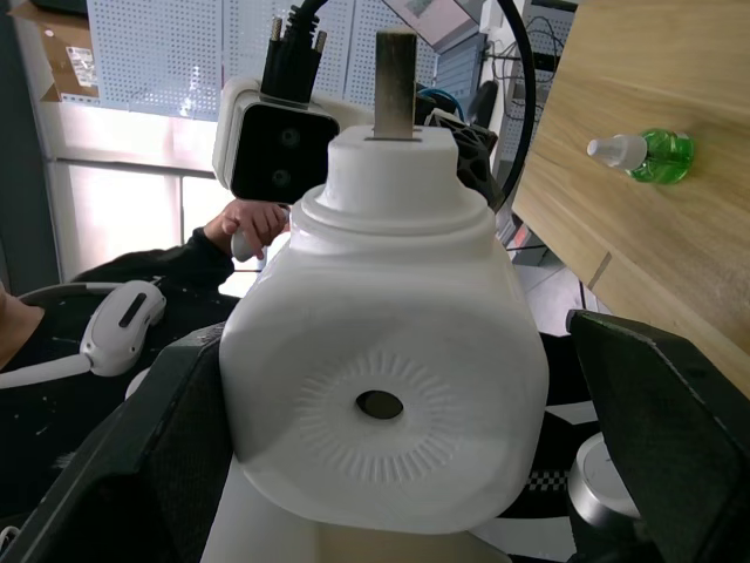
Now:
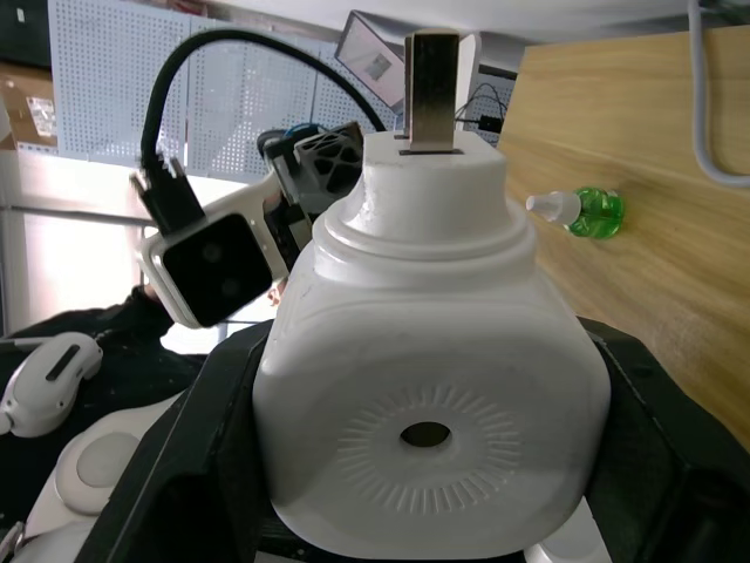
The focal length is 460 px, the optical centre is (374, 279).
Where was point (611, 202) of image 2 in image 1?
[680, 145]
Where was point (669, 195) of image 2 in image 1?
[749, 136]
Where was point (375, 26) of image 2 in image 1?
out of view
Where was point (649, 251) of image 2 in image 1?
[720, 198]
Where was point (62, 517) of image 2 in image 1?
hidden
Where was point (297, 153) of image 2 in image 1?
moved
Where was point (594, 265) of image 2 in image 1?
[656, 212]
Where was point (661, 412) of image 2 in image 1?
on the gripper
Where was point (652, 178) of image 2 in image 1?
[729, 119]
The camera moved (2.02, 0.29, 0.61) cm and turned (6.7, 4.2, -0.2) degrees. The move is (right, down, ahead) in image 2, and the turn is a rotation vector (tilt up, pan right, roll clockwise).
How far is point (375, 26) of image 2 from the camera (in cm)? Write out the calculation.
Match in image 1: out of view, so can't triangulate
Depth by eye ~ 103.0 cm
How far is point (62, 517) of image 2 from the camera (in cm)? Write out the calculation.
Match in image 1: hidden, so can't triangulate
Depth by eye ~ 26.5 cm
